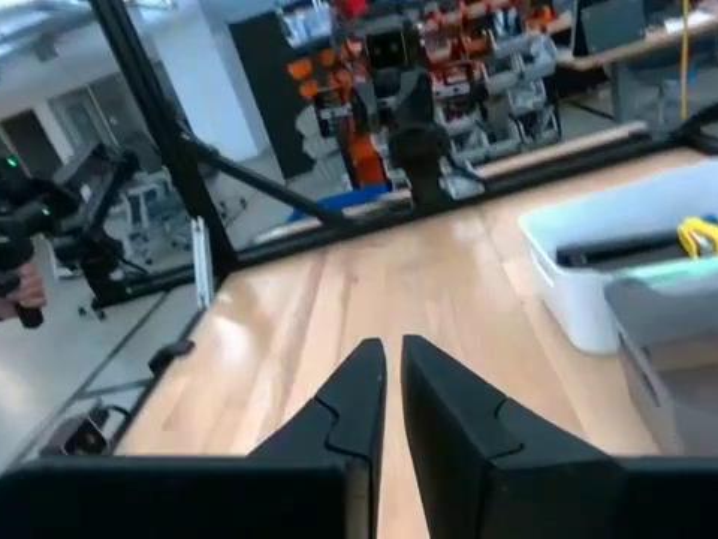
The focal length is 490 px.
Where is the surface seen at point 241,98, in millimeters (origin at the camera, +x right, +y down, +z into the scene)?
(-1230, -1787, 5028)

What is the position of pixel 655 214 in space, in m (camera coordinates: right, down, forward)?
(0.277, -0.051, 0.460)

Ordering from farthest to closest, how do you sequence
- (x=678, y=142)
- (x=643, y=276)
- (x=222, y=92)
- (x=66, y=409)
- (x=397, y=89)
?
1. (x=222, y=92)
2. (x=66, y=409)
3. (x=678, y=142)
4. (x=397, y=89)
5. (x=643, y=276)

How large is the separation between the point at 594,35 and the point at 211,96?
3.996 meters

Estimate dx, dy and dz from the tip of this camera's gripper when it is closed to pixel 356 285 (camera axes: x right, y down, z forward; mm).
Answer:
(-11, 1, 530)

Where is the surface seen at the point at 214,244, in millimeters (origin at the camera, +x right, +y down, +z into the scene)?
(-244, -41, 809)

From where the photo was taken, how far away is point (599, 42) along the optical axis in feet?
6.786

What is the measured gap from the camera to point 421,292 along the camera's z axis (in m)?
0.566

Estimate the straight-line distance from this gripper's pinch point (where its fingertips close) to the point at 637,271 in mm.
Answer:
374

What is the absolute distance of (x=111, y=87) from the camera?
4.463 metres

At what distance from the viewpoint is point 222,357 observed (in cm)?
57.7

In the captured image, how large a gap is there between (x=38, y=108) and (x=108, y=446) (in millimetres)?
5041

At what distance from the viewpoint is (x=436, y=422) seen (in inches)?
3.06

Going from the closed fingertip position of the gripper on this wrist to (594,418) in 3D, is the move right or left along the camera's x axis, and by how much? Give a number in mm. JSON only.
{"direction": "right", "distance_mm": 154}

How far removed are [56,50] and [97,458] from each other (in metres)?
5.424

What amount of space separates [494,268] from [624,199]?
15.3 centimetres

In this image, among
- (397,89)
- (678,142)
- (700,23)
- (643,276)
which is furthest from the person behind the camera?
(700,23)

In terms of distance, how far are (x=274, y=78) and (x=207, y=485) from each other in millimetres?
4947

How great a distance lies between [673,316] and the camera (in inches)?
13.47

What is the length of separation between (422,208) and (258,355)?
14.27 inches

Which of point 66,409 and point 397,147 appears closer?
point 397,147

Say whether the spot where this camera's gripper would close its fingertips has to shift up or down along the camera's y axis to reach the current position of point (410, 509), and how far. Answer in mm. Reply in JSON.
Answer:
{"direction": "down", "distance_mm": 137}

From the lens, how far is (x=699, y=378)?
335mm

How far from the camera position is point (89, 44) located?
4.325 meters

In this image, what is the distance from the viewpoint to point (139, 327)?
3149 millimetres

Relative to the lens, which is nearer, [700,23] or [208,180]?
[208,180]

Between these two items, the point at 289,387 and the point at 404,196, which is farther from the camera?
the point at 404,196
